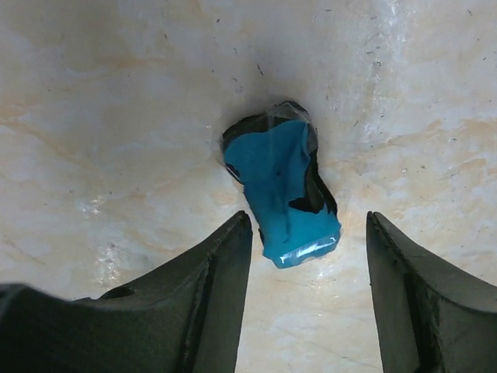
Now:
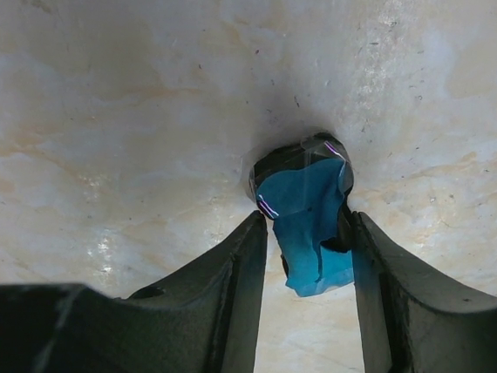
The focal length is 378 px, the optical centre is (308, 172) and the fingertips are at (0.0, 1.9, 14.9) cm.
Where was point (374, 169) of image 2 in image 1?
[342, 138]
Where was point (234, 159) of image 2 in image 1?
[205, 129]
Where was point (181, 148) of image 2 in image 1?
[154, 119]
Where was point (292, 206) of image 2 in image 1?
[260, 170]
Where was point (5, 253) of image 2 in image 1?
out of view
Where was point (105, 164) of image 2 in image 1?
[83, 136]
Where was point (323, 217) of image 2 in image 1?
[289, 178]
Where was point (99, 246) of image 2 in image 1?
[82, 222]
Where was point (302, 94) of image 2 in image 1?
[264, 62]
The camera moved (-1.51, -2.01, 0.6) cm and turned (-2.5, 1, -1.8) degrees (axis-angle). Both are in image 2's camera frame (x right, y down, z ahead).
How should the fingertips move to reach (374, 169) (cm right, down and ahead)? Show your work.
Match in image 1: (342, 138)
Lens distortion: small
Without the rotation = (342, 138) rotated by (2.5, -1, 1.8) degrees = (337, 122)
Shift in y = 122 − 169 = -47 px
Pixels from centre = 122 − 172 = -50 px
Depth = (focal length × move down − pixels from centre × move ahead) / shift = (378 × (-2.01) − (-50) × 0.6) / (-47) = (-759.78 − (-30)) / (-47) = -729.78 / (-47) = 15.5 cm
Right of the camera = (x − centre x) × depth / focal length = (374 − 308) × 15.5 / 378 = 2.7 cm
Down from the camera = (y − centre y) × depth / focal length = (169 − 172) × 15.5 / 378 = -0.1 cm
From the fingertips = (right, down, depth) − fingertips = (2.7, -0.1, 15.5) − (0.0, 1.9, 14.9) = (2.7, -2.0, 0.6) cm
Is that point where the fingertips would close? no
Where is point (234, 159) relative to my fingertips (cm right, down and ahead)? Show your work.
Match in image 1: (205, 129)
Lens distortion: small
Without the rotation = (205, 129) rotated by (2.5, -1, 1.8) degrees = (199, 109)
Shift in y = 109 − 159 = -50 px
Pixels from centre = 109 − 172 = -63 px
Depth = (focal length × move down − pixels from centre × move ahead) / shift = (378 × (-2.01) − (-63) × 0.6) / (-50) = (-759.78 − (-37.8)) / (-50) = -721.98 / (-50) = 14.4 cm
Right of the camera = (x − centre x) × depth / focal length = (234 − 308) × 14.4 / 378 = -2.8 cm
Down from the camera = (y − centre y) × depth / focal length = (159 − 172) × 14.4 / 378 = -0.5 cm
From the fingertips = (right, down, depth) − fingertips = (-2.8, -0.5, 14.4) − (0.0, 1.9, 14.9) = (-2.8, -2.4, -0.5) cm
Is that point where the fingertips would close? no
